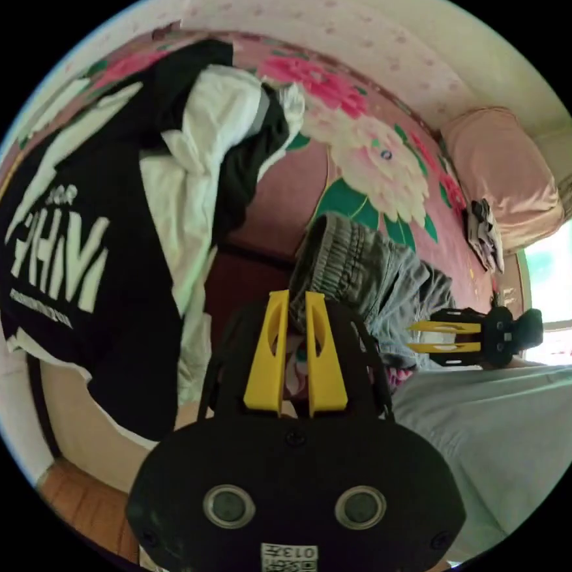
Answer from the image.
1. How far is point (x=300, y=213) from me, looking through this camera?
29.6 centimeters.
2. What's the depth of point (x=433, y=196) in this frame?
55.5 centimeters.
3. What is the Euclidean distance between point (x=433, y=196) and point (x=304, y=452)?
89.9 centimeters.
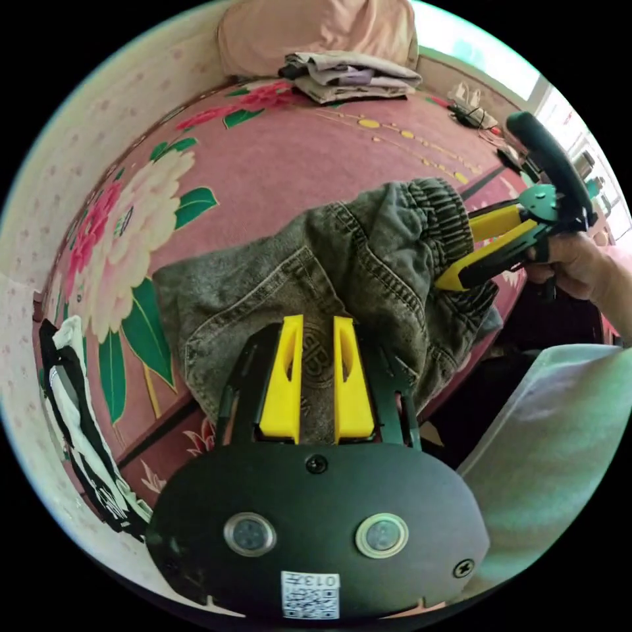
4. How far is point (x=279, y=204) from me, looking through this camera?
24.4 centimeters.
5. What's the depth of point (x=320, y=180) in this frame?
24.9 centimeters.
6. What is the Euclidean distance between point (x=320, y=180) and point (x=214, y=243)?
19.6 centimeters.
